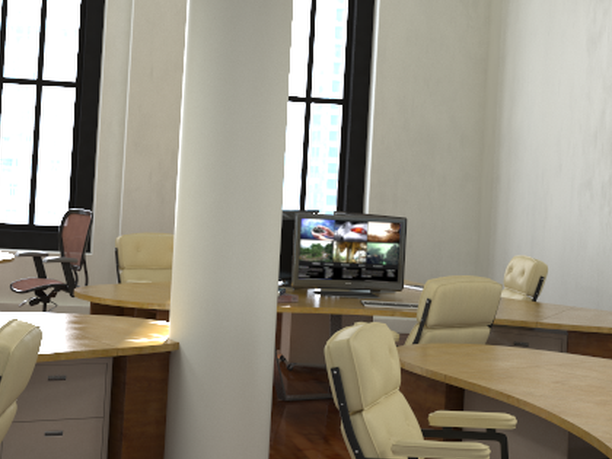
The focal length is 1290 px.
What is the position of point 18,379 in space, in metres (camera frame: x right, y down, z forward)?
(-0.94, 0.49, 4.20)

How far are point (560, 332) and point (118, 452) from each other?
3435 mm

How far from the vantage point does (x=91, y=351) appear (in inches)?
226

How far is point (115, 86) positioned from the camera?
1246 centimetres

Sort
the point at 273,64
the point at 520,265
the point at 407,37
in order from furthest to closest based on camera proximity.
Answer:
the point at 407,37 > the point at 520,265 > the point at 273,64

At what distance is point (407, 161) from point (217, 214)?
7260 mm

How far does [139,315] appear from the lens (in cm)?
810

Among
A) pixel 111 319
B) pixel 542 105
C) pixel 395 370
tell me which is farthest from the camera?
pixel 542 105

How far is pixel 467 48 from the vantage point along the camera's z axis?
13243mm

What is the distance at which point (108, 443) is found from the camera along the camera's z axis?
20.6ft

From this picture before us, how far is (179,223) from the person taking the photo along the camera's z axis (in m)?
6.20

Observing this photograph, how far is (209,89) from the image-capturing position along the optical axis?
6072 millimetres

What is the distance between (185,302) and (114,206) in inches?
257

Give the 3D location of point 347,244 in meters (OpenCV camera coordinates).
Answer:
(0.27, 0.09, 8.98)

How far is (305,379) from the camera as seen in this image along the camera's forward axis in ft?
32.7

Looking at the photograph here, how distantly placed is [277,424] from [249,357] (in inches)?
82.5

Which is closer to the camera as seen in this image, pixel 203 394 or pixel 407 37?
pixel 203 394

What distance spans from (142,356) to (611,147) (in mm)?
5582

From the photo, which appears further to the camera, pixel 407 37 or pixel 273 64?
pixel 407 37

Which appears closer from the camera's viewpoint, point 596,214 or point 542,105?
point 596,214

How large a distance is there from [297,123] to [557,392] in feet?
52.5

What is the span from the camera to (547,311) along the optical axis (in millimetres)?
8889

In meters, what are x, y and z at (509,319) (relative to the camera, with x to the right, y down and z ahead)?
(1.24, 0.55, 8.20)
